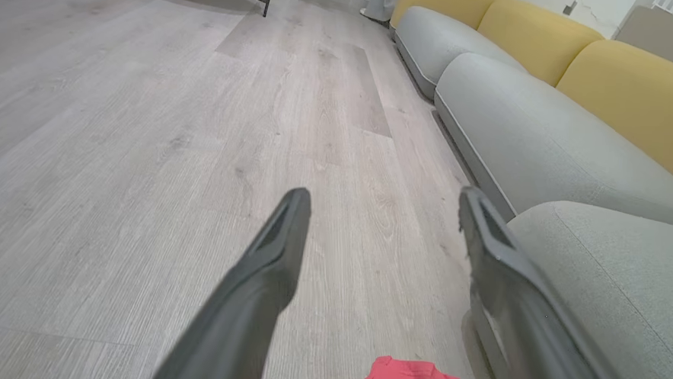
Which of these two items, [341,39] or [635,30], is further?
[341,39]

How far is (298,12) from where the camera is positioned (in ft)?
8.41

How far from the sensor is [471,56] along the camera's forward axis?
1630 mm

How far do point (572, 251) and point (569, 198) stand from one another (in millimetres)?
405

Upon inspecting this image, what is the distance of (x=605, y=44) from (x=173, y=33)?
195.6 cm

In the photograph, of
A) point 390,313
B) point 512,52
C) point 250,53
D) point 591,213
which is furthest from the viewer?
point 512,52

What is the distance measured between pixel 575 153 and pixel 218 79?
1167 mm

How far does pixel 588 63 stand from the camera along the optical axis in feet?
5.29

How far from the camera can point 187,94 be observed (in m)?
1.19

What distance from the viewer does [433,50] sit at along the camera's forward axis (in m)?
1.90

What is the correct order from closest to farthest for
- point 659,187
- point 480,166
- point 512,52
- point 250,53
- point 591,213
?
point 591,213 → point 659,187 → point 480,166 → point 250,53 → point 512,52

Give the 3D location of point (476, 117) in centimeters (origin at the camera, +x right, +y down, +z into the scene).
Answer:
(53.0, -27.4, 134.9)

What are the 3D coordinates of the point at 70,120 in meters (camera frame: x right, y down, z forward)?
(-0.609, -0.160, 0.930)

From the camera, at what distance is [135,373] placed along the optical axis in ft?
1.84

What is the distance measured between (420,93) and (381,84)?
0.25m

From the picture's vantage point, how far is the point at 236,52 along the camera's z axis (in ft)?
5.23

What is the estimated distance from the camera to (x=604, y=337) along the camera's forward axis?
0.45 m

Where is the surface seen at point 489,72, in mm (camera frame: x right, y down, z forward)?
(626, -485, 1441)

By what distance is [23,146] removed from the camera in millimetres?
825

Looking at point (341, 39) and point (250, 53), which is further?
point (341, 39)

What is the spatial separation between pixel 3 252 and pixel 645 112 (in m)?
1.87

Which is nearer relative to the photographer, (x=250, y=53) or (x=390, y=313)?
(x=390, y=313)

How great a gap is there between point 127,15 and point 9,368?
4.678 feet
